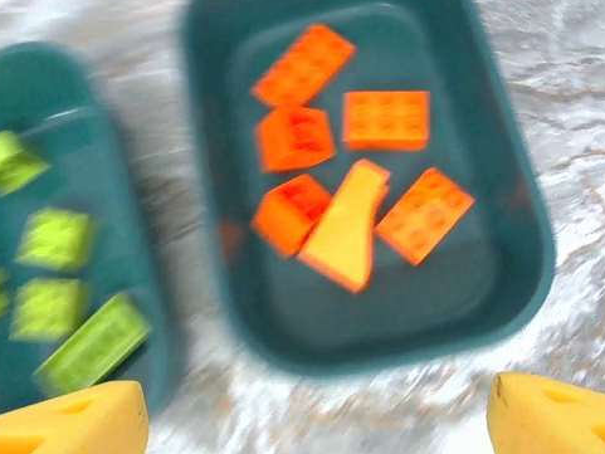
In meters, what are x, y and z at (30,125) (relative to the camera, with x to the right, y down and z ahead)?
(-0.193, -0.073, 0.349)

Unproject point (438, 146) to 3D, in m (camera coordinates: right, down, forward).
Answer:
(0.085, -0.050, 0.305)

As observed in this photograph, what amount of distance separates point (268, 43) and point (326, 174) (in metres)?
0.102

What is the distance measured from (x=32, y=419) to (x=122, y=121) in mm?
305

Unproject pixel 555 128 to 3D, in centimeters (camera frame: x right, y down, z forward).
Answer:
(15.8, -6.1, 30.0)

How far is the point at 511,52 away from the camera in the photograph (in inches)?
12.39

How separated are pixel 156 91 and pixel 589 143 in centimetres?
28.9

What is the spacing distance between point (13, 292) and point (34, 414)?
0.961 feet

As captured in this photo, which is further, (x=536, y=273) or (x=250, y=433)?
(x=250, y=433)

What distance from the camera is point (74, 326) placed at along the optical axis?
1.013 ft

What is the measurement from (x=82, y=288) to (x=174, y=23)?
20.0cm

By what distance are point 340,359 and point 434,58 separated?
20.0 centimetres

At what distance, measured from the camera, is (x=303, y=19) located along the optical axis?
0.329 metres

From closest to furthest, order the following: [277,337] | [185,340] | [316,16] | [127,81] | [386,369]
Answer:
1. [386,369]
2. [277,337]
3. [185,340]
4. [316,16]
5. [127,81]

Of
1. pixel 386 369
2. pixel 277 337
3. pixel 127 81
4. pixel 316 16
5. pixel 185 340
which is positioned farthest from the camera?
pixel 127 81

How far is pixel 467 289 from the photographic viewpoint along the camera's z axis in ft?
0.934

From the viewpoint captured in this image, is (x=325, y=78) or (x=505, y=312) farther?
(x=325, y=78)

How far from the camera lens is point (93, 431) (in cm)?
7.5

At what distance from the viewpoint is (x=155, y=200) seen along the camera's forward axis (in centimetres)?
33.1

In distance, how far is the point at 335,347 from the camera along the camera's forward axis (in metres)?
0.289

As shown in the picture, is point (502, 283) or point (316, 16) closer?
point (502, 283)

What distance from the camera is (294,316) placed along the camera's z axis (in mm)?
297

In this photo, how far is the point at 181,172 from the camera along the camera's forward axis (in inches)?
13.09
